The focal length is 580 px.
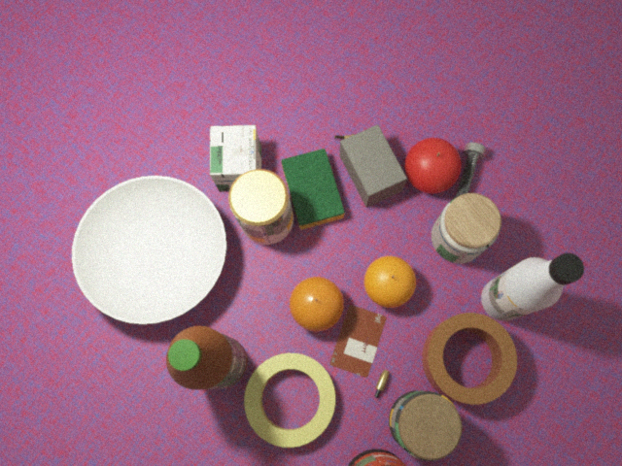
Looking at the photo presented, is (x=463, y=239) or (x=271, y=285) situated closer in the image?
(x=463, y=239)

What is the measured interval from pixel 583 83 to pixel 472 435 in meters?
0.549

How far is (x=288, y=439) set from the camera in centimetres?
73.5

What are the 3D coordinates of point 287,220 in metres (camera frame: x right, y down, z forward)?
(-0.031, -0.016, 0.768)

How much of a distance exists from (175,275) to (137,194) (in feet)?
0.395

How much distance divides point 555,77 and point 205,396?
0.692m

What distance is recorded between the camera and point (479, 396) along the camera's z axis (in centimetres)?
71.7

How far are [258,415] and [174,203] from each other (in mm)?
306

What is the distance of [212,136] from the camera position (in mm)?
787

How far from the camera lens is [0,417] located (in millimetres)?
776

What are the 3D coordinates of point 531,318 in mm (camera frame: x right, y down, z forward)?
(302, 118, 786)

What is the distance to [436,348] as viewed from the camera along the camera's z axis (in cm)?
73.4

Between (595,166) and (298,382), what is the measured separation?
53.0cm

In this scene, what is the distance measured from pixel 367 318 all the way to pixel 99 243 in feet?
1.226

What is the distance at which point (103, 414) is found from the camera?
77.3 centimetres

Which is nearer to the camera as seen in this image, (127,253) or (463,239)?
(463,239)

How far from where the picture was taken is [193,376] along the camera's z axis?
611 mm

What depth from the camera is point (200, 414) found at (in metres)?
0.769

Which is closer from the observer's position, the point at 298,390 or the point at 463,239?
the point at 463,239

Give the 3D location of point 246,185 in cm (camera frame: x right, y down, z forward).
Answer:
(-8.0, -5.8, 72.9)

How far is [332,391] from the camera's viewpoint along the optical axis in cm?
74.8
